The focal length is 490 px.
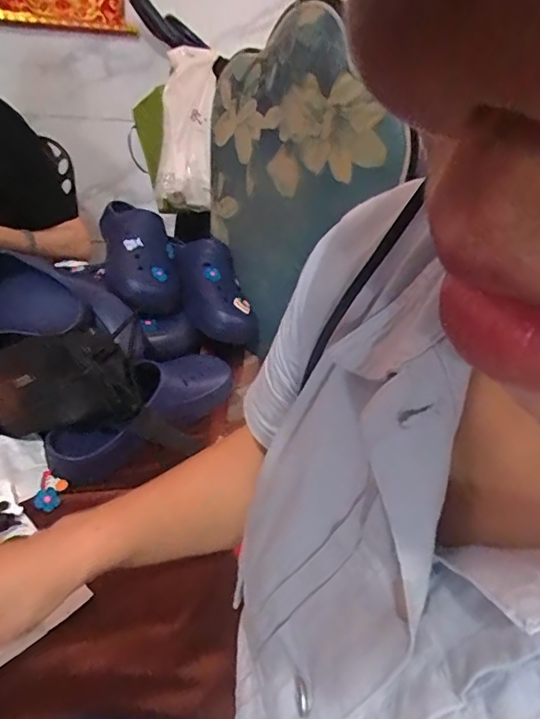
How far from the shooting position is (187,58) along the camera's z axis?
108.8 centimetres

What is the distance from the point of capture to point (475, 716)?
16.3 centimetres

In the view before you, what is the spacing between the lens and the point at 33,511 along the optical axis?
51.5 cm

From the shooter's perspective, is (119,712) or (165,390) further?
(165,390)

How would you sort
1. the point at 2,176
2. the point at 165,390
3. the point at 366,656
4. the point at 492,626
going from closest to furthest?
1. the point at 492,626
2. the point at 366,656
3. the point at 165,390
4. the point at 2,176

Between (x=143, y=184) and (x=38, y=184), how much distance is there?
1.687 ft

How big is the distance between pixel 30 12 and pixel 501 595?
1885 millimetres

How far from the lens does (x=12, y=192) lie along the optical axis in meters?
1.31

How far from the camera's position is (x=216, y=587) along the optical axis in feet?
1.47

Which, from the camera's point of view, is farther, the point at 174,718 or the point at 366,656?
the point at 174,718

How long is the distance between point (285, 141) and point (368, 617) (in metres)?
0.66

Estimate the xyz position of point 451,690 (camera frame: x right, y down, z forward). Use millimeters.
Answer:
(63, 115, 171)

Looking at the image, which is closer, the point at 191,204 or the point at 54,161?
the point at 191,204

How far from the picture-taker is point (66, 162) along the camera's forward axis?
128.8 centimetres

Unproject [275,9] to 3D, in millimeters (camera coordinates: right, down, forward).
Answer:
(17, -1068, 1495)

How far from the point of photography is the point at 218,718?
378 mm

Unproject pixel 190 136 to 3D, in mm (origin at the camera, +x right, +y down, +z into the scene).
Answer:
(-185, -519, 1140)

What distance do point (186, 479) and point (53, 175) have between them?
1294 millimetres

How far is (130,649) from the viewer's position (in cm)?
41.1

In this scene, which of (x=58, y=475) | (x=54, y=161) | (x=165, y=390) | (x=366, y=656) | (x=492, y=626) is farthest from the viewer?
(x=54, y=161)

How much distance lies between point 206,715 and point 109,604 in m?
0.12

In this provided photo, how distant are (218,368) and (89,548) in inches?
15.10

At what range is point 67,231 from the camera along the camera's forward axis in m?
1.02
